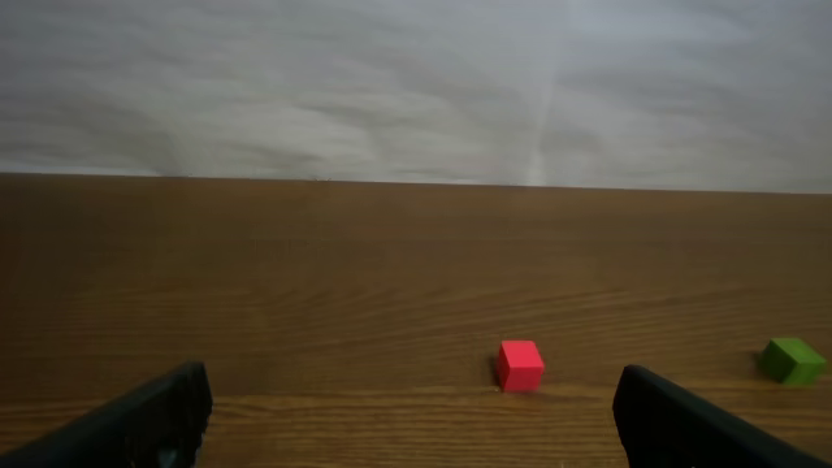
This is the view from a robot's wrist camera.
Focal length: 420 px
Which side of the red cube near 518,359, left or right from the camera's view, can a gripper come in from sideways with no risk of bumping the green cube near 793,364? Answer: left
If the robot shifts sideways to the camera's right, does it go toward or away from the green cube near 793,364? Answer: toward
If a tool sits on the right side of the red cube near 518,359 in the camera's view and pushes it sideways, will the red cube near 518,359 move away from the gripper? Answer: no
